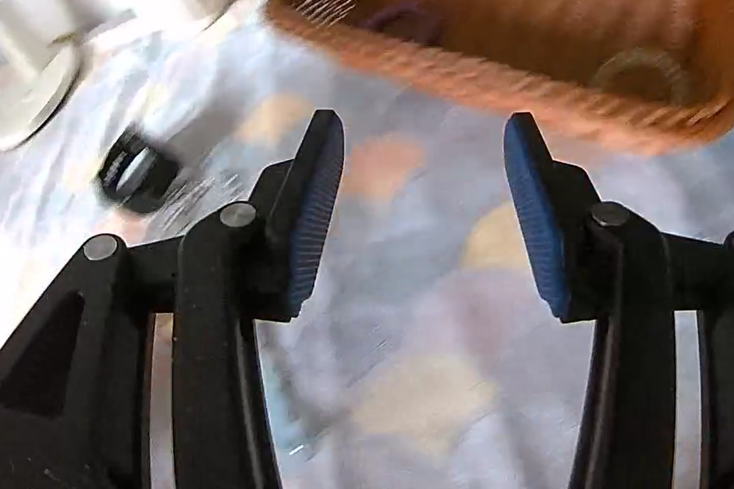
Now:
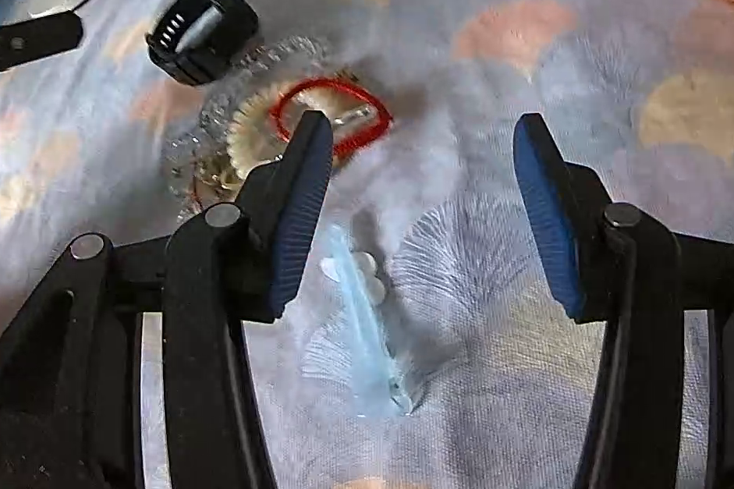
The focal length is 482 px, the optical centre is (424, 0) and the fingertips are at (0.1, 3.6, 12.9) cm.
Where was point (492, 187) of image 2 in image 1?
[355, 303]
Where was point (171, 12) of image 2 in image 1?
[111, 154]
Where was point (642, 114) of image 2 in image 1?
[473, 240]
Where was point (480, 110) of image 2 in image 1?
[349, 241]
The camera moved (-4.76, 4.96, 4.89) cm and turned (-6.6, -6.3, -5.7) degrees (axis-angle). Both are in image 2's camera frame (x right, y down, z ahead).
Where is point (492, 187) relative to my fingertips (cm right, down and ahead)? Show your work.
In image 1: (355, 303)
Lens distortion: too large to triangulate
Depth: about 16.3 cm
Right of the camera: about 2.5 cm
Down from the camera: about 6.7 cm
From the fingertips = (right, down, depth) - fingertips = (2.5, 6.7, 16.3) - (0.1, 3.6, 12.9) = (2.4, 3.1, 3.4) cm
Between the fingers? no
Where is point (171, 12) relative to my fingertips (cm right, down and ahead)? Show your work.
In image 1: (111, 154)
Lens distortion: too large to triangulate
Depth: about 25.0 cm
Right of the camera: about -14.6 cm
Down from the camera: about 0.7 cm
From the fingertips = (right, down, depth) - fingertips = (-14.6, 0.7, 25.0) - (0.1, 3.6, 12.9) = (-14.7, -2.9, 12.1) cm
Between the fingers? no
